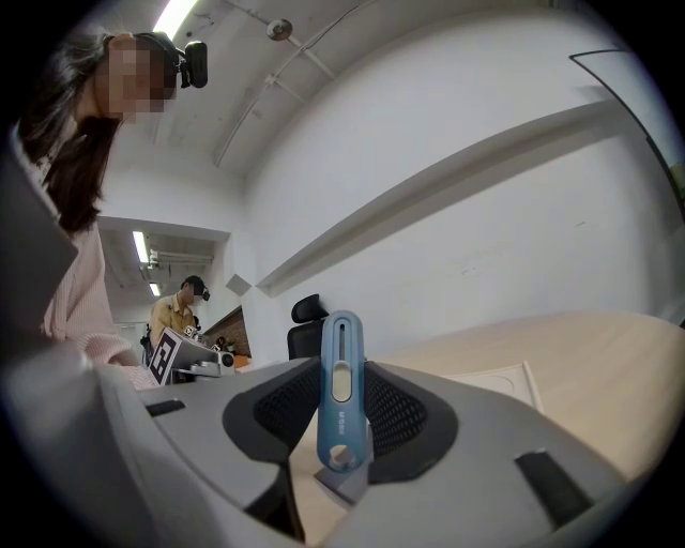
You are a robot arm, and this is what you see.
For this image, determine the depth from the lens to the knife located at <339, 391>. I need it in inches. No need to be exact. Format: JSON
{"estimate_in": 4}

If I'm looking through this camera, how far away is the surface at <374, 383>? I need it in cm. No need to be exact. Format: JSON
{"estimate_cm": 9}

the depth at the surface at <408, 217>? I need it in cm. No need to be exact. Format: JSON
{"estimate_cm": 78}

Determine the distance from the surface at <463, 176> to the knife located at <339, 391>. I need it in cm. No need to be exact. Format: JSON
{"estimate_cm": 95}

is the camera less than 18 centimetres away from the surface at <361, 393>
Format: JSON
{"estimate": true}

